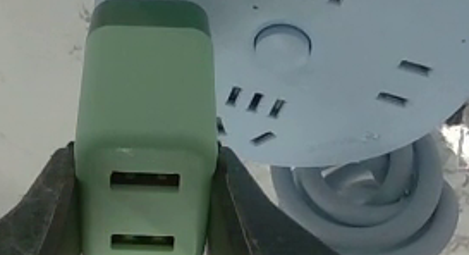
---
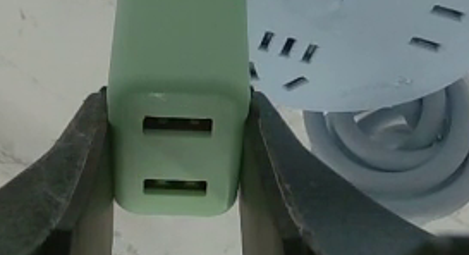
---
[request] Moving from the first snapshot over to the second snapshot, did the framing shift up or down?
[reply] down
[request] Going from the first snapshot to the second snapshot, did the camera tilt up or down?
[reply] down
